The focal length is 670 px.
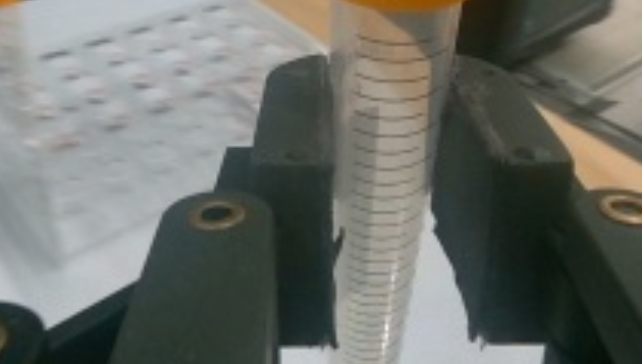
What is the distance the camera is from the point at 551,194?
0.248ft

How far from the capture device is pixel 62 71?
1.065ft

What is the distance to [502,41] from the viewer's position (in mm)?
1606

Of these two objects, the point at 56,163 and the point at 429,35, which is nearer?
the point at 429,35

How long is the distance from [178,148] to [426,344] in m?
0.154

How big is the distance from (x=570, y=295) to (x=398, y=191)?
28 millimetres

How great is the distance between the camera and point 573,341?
0.076 meters

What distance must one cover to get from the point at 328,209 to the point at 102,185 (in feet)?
0.852

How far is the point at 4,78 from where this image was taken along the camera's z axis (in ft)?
1.025

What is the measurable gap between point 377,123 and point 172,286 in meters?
0.036

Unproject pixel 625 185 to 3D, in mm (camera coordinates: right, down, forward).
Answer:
(199, 2, 431)

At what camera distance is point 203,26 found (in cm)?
36.7

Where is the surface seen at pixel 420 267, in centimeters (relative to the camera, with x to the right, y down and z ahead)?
(5.1, 4.3, 34.2)

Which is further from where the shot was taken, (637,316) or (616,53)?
(616,53)

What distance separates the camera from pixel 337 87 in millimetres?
85

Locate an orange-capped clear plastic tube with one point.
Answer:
(392, 120)

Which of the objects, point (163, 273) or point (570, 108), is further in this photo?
point (570, 108)

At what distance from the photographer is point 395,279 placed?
0.108 m
